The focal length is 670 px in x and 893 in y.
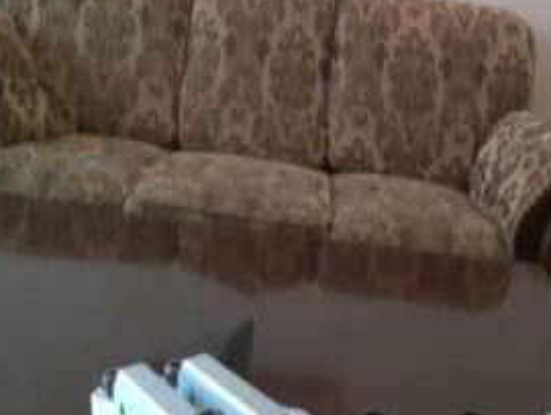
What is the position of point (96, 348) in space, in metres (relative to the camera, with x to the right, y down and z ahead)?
(-0.254, 0.150, 1.030)

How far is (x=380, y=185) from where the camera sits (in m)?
2.255

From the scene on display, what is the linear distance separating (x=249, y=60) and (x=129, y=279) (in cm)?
132.0

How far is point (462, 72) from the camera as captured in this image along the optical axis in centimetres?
239.5

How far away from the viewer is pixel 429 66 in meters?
2.402

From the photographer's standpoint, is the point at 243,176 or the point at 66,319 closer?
the point at 66,319

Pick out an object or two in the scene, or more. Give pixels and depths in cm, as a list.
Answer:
- tabletop (19,315): 110.1 cm
- floral three-seat sofa (245,86): 247.0 cm

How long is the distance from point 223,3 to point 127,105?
1.456ft

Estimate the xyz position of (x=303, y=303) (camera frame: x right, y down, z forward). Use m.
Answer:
(0.053, 0.127, 1.221)

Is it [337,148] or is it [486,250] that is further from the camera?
[337,148]

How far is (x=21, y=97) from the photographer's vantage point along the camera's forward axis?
221.5cm

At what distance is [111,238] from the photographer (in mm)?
1435

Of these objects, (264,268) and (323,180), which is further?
(323,180)

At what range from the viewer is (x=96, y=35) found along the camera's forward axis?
8.149 ft

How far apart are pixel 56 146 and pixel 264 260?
1057mm

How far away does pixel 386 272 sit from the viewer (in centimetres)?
139.3

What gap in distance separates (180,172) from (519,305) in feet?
3.782

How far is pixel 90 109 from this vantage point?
2482 millimetres
